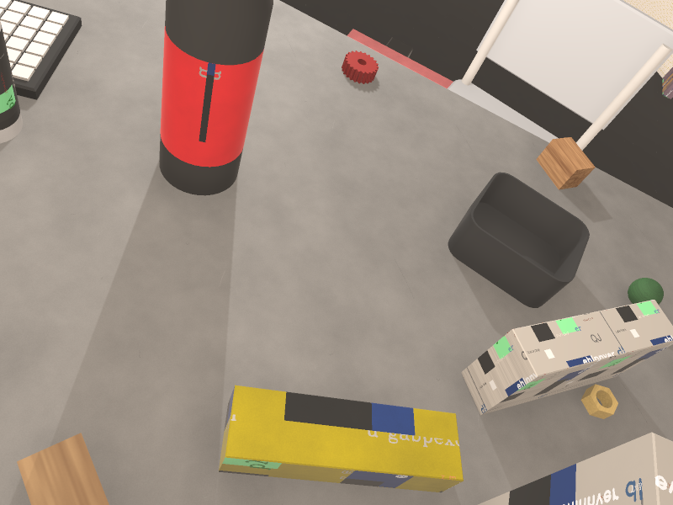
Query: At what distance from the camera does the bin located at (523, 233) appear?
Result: 24.2 inches.
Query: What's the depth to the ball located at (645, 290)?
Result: 22.8 inches.
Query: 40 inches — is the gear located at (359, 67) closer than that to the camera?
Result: Yes.
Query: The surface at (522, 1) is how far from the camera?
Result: 55.7 inches.
